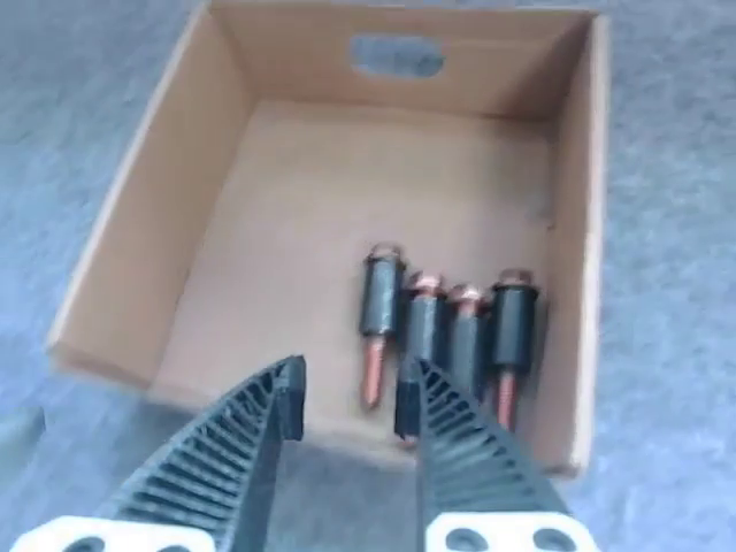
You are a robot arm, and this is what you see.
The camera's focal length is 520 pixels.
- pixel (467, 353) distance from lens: 217 mm
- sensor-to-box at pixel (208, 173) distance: 287 mm
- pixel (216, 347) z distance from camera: 256 mm
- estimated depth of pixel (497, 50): 248 mm
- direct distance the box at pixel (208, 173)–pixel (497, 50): 163 mm
